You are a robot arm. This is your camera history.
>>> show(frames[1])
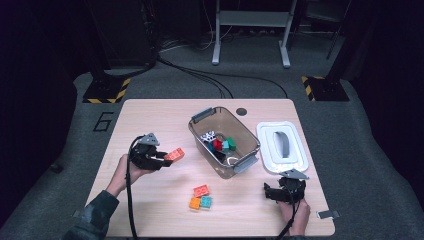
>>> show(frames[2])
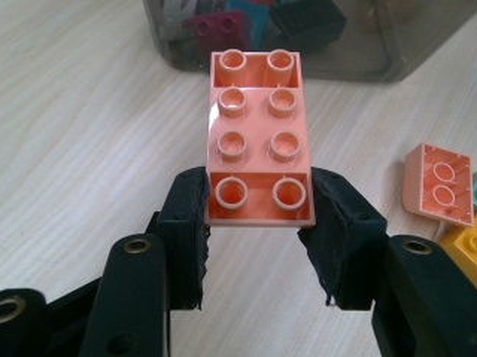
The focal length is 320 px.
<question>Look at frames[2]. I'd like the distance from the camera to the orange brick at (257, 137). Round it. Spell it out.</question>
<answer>four inches</answer>
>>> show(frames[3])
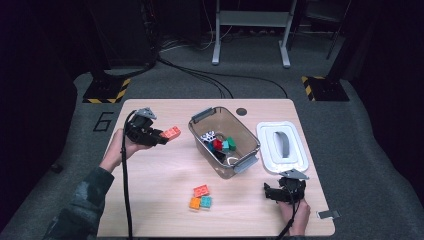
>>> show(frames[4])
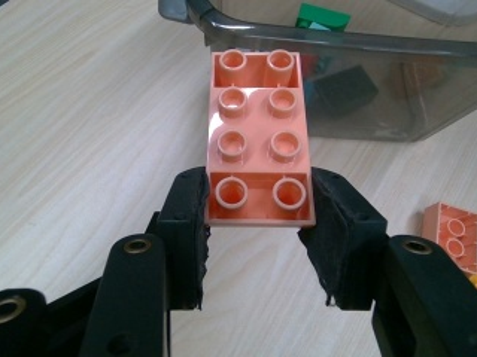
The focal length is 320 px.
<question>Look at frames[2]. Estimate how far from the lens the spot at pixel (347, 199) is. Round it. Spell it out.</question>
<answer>three inches</answer>
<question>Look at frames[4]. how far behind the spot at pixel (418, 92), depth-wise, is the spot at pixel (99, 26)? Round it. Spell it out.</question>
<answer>four inches</answer>
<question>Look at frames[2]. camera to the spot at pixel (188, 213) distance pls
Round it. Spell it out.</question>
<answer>three inches</answer>
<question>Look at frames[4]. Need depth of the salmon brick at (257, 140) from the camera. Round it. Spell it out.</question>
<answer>four inches</answer>
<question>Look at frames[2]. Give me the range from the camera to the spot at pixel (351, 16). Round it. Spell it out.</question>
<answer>seven inches</answer>
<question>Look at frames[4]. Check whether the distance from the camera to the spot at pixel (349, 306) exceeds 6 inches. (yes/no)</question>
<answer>no</answer>
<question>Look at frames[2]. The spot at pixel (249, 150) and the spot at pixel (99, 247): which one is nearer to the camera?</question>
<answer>the spot at pixel (249, 150)</answer>
